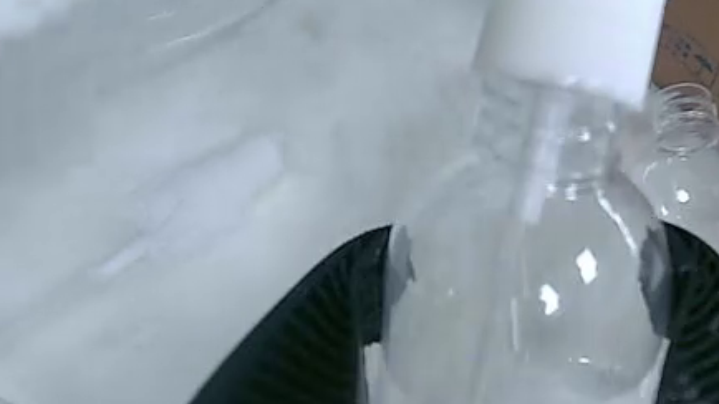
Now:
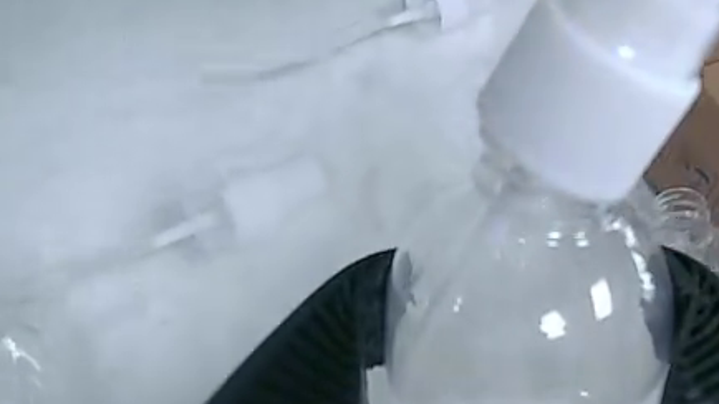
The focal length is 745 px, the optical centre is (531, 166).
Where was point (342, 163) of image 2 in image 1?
[299, 129]
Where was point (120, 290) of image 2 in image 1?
[84, 321]
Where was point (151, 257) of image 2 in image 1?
[110, 278]
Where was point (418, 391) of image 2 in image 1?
moved
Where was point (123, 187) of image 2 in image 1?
[68, 207]
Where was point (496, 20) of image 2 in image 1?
out of view
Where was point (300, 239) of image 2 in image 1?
[266, 225]
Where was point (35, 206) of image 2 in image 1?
out of view
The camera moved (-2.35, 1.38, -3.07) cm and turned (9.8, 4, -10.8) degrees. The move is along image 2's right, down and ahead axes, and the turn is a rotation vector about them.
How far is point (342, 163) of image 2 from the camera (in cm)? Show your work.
In image 1: (299, 129)
Lens distortion: small
Corrected for the turn = (299, 129) rotated by (-9.8, -4, 10.8) degrees = (240, 208)
Shift in x = 240 - 342 = -102 px
Pixels from centre = 240 - 531 = -291 px
Depth = (focal length * move right - pixels from centre * move ahead) / shift = (745 * (-2.35) - (-291) * (-3.07)) / (-102) = (-1750.75 - 893.37) / (-102) = -2644.12 / (-102) = 25.9 cm
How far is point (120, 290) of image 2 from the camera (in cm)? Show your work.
In image 1: (84, 321)
Lens distortion: small
Corrected for the turn = (84, 321) rotated by (-9.8, -4, 10.8) degrees = (-48, 368)
Shift in x = -48 - 120 = -168 px
Pixels from centre = -48 - 531 = -579 px
Depth = (focal length * move right - pixels from centre * move ahead) / shift = (745 * (-2.35) - (-579) * (-3.07)) / (-168) = (-1750.75 - 1777.53) / (-168) = -3528.28 / (-168) = 21.0 cm
